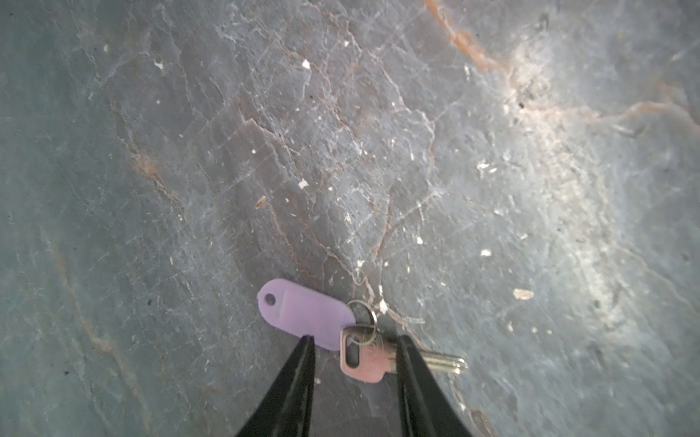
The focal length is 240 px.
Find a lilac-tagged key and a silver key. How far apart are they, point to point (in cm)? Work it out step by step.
Lilac-tagged key: at (297, 310), depth ≈ 11.9 cm
Silver key: at (377, 354), depth ≈ 10.9 cm
Gap across the image ≈ 4.1 cm
Depth gap = 11.9 − 10.9 = 1.0 cm
Total distance = √(gap across the image² + depth gap²) = √(4.1² + 1.0²) = 4.2 cm
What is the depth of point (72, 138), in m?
0.16
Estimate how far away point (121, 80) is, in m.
0.15
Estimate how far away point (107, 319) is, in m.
0.16
